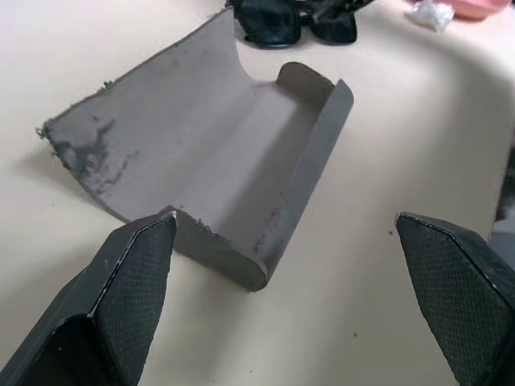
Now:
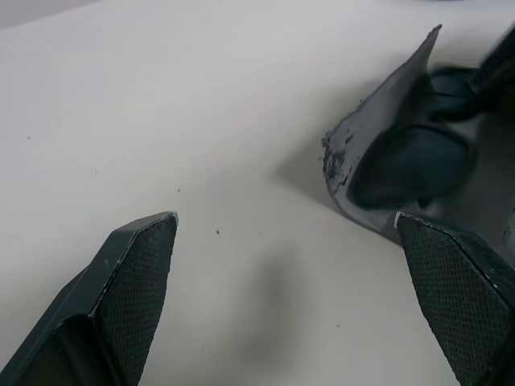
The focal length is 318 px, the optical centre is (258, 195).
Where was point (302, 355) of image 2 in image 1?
hidden
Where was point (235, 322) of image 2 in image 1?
[6, 312]
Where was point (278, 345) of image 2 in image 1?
hidden
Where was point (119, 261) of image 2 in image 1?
on the gripper
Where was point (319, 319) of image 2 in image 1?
hidden
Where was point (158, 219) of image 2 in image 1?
on the gripper
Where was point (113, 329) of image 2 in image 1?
on the gripper
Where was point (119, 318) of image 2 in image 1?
on the gripper
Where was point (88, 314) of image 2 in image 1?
on the gripper
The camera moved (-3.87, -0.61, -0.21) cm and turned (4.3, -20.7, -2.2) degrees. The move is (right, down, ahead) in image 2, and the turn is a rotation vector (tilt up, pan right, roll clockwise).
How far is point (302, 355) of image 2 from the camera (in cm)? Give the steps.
Same point in image 1: hidden, so can't triangulate
Estimated depth ≈ 13.1 cm
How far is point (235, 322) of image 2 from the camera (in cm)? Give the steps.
Same point in image 1: (6, 312)
Lens distortion: too large to triangulate
Estimated depth ≈ 14.0 cm
